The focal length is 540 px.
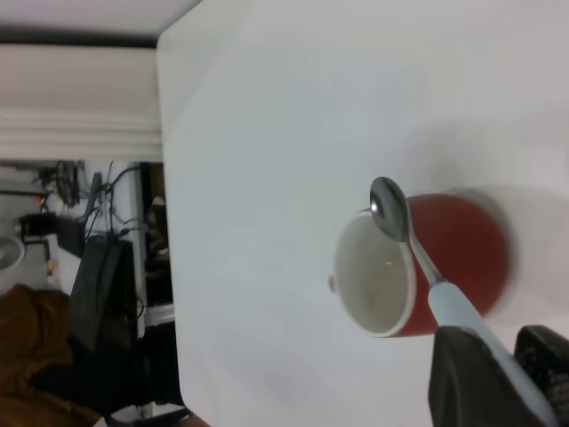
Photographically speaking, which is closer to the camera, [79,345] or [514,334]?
[514,334]

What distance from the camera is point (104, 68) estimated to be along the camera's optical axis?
819mm

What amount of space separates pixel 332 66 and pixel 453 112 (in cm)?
14.3

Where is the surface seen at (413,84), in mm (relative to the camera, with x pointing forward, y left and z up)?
(409, -100, 101)

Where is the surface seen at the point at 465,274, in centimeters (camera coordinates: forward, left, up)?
(32.5, -11.0, -3.3)

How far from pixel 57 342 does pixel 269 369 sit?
5.285ft

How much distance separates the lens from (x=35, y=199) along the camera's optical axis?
7.656ft

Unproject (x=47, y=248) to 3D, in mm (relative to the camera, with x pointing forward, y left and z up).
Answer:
(2271, 969, -125)

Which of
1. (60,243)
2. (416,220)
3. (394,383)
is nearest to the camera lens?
(416,220)

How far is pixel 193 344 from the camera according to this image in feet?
2.713

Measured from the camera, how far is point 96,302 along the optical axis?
1296mm

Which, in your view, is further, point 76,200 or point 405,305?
point 76,200

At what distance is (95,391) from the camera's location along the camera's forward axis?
1.994 metres

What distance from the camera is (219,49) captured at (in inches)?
26.21

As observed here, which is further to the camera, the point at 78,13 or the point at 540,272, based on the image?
the point at 78,13

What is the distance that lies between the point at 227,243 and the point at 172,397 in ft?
5.313

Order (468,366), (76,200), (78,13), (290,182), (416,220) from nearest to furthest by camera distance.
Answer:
(468,366), (416,220), (290,182), (78,13), (76,200)

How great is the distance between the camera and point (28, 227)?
6.424ft

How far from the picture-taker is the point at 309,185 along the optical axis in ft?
1.747

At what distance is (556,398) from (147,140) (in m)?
0.820

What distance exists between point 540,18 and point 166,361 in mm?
2005

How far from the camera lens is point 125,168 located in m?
1.266

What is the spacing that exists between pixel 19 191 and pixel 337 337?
1.627 m
